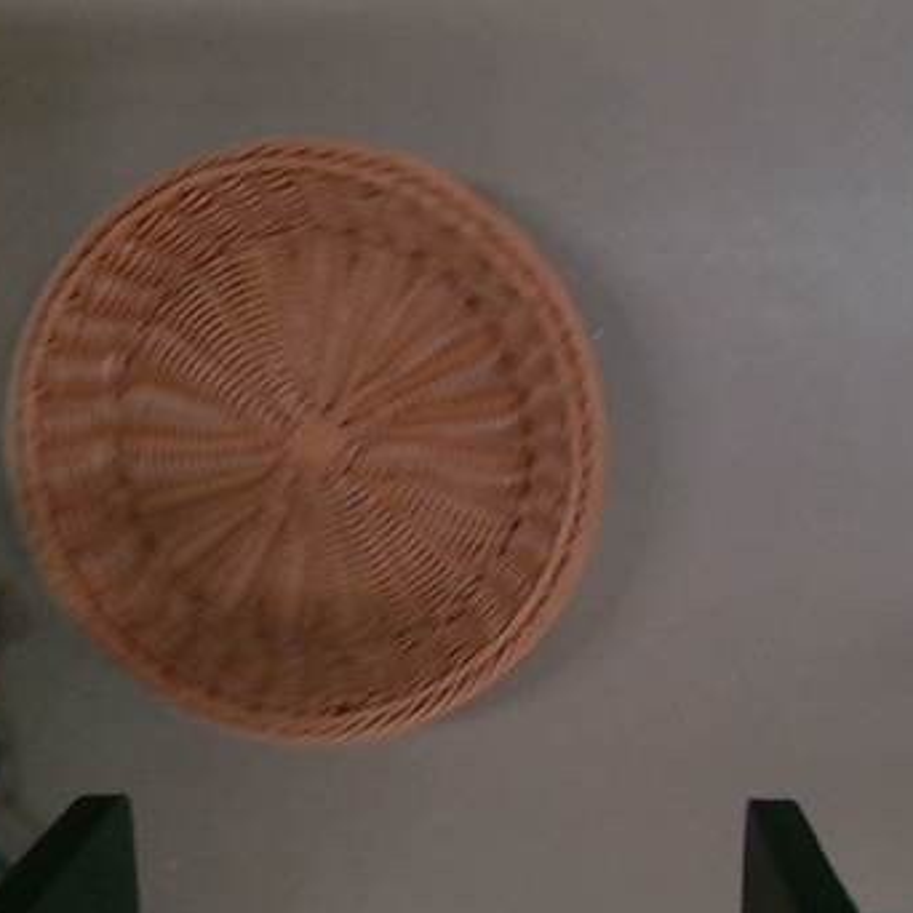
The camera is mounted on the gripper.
Guess how far the basket at (308, 425) is from the lens. Give it in inches. A rough figure will do. Return JSON.
Answer: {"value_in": 21}
How far is the basket at (308, 425) displaced sideways from the gripper fingers in inches? A rough figure will do. Return JSON. Use signs: + is left.
Answer: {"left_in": 4}
